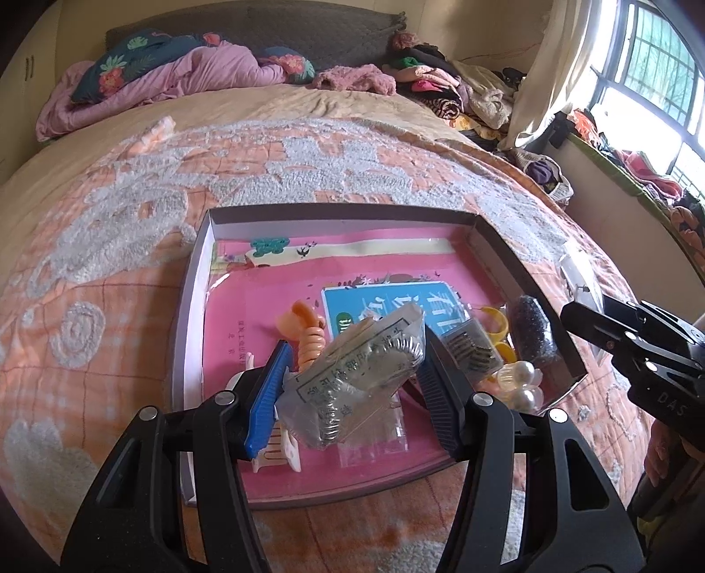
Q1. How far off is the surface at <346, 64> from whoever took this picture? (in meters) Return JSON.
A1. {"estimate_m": 1.376}

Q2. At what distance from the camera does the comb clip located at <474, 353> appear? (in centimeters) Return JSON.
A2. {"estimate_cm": 17.1}

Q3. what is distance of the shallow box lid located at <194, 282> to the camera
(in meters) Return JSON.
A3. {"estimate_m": 0.171}

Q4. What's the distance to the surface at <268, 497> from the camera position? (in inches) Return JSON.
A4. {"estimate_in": 4.3}

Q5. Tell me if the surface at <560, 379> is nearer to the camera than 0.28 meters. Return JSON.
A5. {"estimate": true}

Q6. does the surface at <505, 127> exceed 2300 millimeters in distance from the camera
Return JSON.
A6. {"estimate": false}

